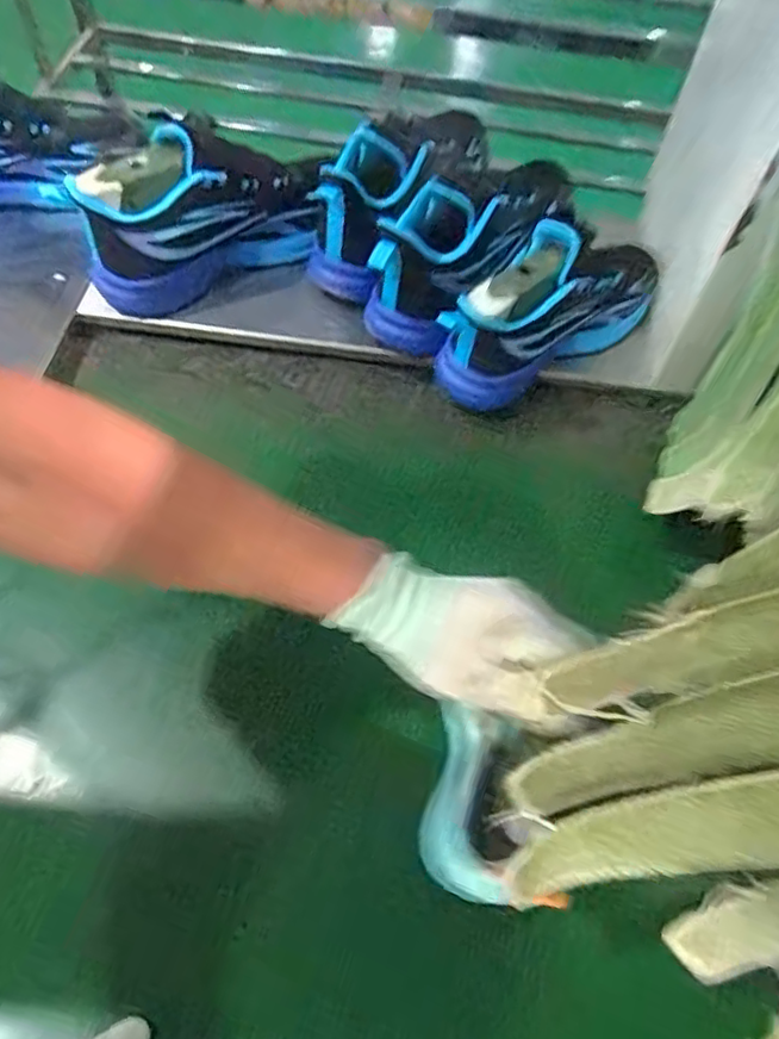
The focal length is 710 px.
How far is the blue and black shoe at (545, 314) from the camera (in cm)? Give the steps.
Opposite edges: (462, 407), (633, 245)
Real size parallel to the image plane ≈ 20.5 cm
Size in pixels = √((633 − 462)² + (407 − 245)²) = 236 px
Depth = focal length × real size / size in pixels = 710 × 20.5 / 236 = 61.7 cm
